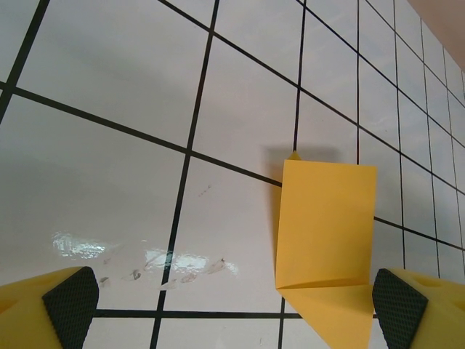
The gripper tips — how far from the paper seen at (323, 225)? Report lengths in meters. Return JSON. Answer: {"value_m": 0.153}
